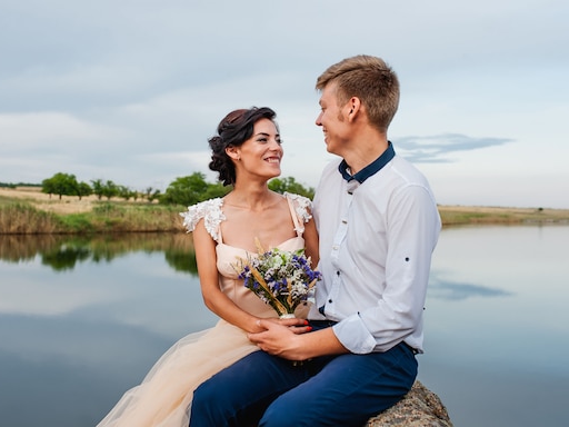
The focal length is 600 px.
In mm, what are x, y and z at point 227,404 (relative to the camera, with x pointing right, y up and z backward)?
(-234, -779, -2442)

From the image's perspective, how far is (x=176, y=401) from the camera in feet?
9.34

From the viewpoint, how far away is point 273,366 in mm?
2551

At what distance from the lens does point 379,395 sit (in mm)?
2331

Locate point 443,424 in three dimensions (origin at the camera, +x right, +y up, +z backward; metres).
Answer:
(0.62, -0.82, -2.35)

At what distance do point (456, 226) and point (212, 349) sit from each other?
171 ft

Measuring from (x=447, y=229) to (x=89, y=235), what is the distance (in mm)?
28507

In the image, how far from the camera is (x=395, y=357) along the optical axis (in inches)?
93.5

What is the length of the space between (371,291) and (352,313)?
12 centimetres

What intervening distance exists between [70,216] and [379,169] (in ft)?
90.0

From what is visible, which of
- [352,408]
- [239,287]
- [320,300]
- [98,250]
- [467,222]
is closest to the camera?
[352,408]

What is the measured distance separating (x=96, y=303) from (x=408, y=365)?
14679 millimetres

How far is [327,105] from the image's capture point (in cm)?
262

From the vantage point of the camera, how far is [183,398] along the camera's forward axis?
2837 millimetres

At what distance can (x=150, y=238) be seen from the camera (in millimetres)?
29156

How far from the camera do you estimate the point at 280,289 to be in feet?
8.58

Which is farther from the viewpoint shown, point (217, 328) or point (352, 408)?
point (217, 328)

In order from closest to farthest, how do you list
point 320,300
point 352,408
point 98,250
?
point 352,408
point 320,300
point 98,250

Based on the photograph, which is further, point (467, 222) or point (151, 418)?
point (467, 222)

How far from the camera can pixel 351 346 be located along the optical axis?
2.32 metres

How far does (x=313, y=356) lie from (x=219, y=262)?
39.2 inches

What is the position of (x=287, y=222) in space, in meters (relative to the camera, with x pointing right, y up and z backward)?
(0.02, -0.05, -3.42)

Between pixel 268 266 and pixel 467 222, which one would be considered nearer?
pixel 268 266
